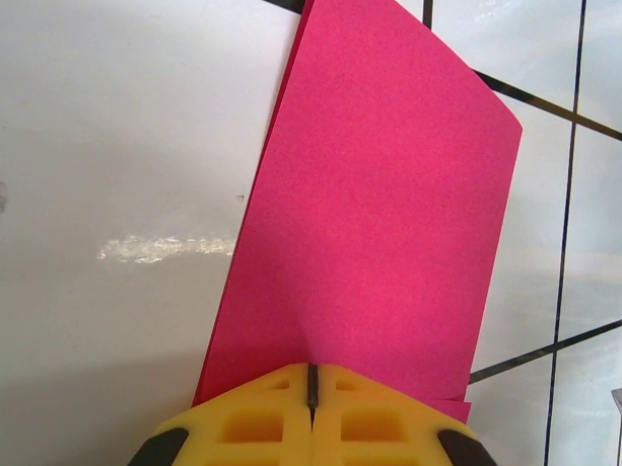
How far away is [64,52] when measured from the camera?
0.205 feet

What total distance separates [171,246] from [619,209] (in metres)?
0.233

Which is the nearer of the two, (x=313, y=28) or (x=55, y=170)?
(x=55, y=170)

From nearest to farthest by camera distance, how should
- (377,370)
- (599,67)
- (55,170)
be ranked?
1. (55,170)
2. (377,370)
3. (599,67)

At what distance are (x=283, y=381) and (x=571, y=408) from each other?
18.1cm

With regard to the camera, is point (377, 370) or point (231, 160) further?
point (377, 370)

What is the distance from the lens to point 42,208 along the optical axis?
0.203 ft

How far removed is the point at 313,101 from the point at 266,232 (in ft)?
0.103

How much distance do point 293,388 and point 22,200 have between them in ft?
0.187

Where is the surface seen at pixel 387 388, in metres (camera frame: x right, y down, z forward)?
(0.015, 0.030, 0.077)

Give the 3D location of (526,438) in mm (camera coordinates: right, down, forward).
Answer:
(90, 86, 166)

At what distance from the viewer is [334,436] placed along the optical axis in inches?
2.43

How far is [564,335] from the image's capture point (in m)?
0.182

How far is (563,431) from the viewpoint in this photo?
0.619 ft

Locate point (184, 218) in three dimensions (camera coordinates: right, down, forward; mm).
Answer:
(-24, -3, 75)

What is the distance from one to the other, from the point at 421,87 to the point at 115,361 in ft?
0.328

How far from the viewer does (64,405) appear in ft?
0.215

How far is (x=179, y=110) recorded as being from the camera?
0.241ft

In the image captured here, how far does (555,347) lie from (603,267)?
5.9cm

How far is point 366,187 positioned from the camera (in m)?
0.102

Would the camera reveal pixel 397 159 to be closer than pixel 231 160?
No

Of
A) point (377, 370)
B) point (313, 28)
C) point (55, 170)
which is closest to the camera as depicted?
point (55, 170)

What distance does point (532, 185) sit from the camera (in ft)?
0.505
